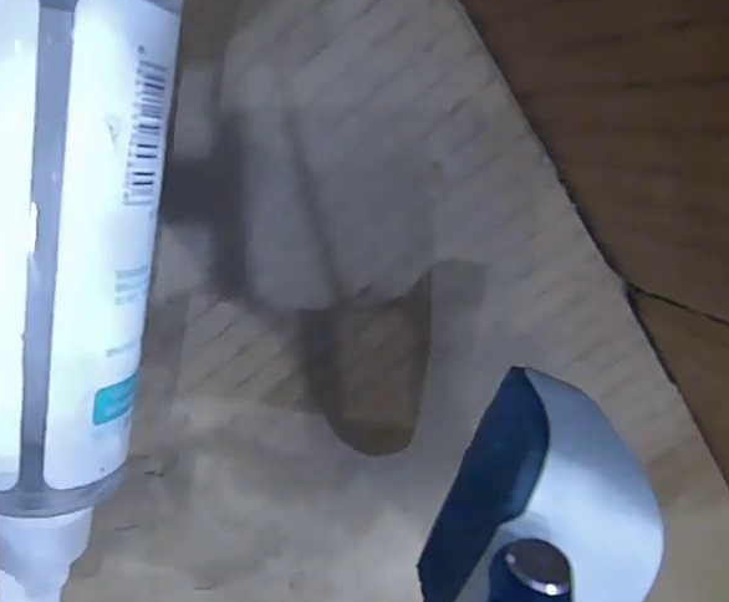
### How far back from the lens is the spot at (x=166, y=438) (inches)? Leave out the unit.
5.6

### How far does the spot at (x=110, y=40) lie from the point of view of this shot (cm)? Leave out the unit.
7.9

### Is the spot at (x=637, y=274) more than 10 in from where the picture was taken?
no

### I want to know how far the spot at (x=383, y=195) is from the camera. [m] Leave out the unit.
0.135

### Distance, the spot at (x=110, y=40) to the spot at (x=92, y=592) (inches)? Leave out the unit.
5.7

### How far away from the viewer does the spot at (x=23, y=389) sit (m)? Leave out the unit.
0.088

